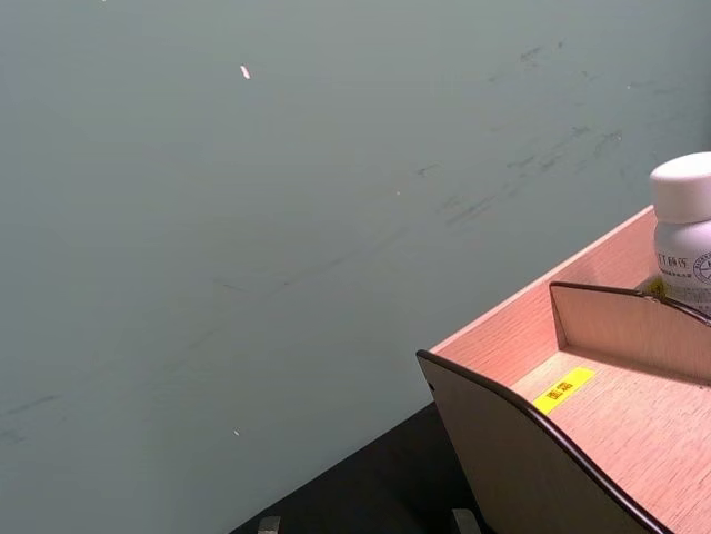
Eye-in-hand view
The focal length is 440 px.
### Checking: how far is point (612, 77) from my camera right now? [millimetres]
449 millimetres

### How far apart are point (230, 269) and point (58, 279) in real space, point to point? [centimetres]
12.8 centimetres

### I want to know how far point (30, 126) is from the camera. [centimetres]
30.7 centimetres

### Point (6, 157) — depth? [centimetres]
30.6 centimetres

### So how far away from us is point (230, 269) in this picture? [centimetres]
37.0 centimetres

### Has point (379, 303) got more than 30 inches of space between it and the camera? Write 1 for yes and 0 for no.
0

